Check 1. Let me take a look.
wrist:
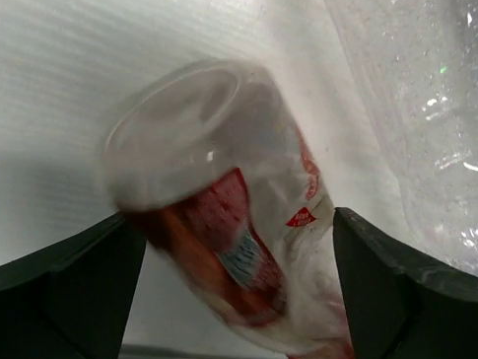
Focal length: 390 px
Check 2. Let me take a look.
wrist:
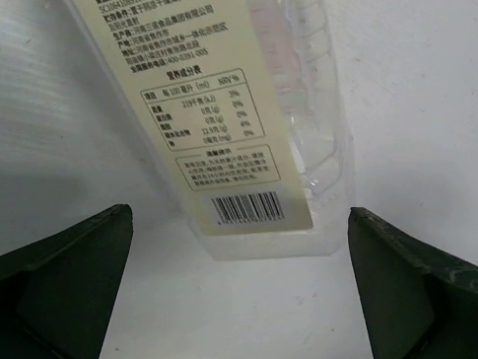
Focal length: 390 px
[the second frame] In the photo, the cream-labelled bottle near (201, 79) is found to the left of the gripper.
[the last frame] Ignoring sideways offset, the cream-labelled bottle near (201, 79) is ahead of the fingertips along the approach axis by 0.8 inches.
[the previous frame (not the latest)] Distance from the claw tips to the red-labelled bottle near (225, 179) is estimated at 1.2 inches.
